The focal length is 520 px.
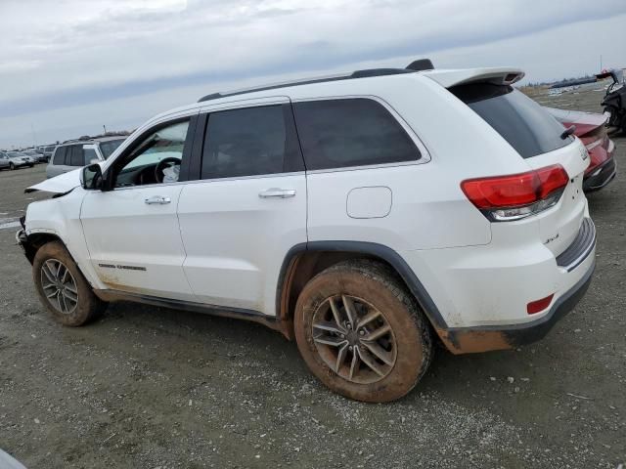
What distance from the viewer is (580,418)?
9.21ft

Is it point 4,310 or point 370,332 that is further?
point 4,310

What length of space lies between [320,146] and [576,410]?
2059mm

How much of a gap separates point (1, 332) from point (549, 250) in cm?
480

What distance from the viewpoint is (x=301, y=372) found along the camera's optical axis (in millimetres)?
3609

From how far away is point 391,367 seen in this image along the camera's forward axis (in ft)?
9.87

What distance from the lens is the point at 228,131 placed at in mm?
3516

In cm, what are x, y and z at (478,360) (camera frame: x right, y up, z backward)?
(111, -84, -350)

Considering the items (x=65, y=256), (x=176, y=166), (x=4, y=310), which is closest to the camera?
(x=176, y=166)

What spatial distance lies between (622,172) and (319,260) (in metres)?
6.85

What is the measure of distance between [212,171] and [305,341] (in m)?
1.29

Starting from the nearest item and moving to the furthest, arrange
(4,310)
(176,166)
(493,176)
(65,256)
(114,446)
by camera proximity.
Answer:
(493,176), (114,446), (176,166), (65,256), (4,310)

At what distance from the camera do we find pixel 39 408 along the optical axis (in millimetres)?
3523

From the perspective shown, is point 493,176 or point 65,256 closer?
point 493,176

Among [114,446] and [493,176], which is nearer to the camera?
[493,176]

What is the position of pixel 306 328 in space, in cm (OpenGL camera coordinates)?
(-4, -59, -325)

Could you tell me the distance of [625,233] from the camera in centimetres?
551

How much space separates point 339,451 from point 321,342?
0.67 m

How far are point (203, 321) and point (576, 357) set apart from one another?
2969 mm

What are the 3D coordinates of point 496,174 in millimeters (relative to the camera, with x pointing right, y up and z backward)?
(892, 293, -2543)

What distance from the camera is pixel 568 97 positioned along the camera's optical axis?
28.7 metres

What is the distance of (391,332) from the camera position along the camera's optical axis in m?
2.94

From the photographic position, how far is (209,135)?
359 centimetres
